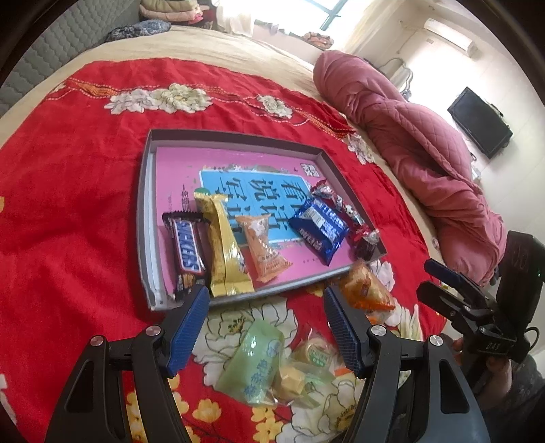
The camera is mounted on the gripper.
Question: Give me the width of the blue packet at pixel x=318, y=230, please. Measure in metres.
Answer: Around 0.070 metres across.

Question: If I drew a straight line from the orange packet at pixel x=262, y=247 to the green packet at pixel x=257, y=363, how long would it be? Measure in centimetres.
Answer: Estimated: 10.6 centimetres.

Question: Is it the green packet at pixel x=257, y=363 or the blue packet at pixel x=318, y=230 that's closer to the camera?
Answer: The green packet is nearer.

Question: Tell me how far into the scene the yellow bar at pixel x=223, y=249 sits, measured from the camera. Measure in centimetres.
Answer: Roughly 17.1 centimetres.

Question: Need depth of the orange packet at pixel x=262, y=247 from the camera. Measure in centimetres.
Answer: Depth: 19.7 centimetres.

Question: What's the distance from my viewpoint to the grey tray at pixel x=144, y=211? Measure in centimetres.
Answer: Close to 17.4 centimetres.

